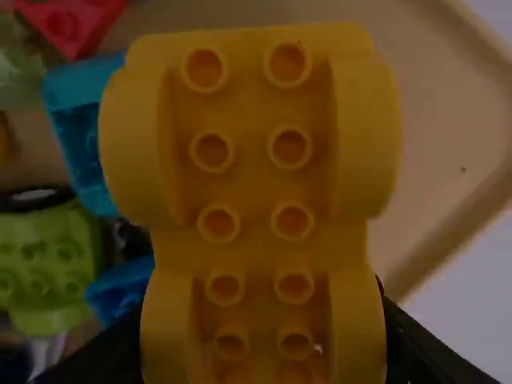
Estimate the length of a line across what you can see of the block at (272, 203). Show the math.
Actual span ≈ 5.4 cm
Endpoints: (116, 203), (386, 203)
Apparent span = 386 − 116 = 270 px
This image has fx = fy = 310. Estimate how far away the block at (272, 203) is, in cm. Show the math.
Distance = focal length × actual span / apparent span = 310 × 5.4 / 270 = 6.2 cm
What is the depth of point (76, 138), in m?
0.12
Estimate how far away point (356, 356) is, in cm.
6.6
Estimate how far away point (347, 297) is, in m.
0.07
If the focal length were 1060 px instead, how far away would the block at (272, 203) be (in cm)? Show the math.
Distance = focal length × actual span / apparent span = 1060 × 5.4 / 270 = 21.2 cm
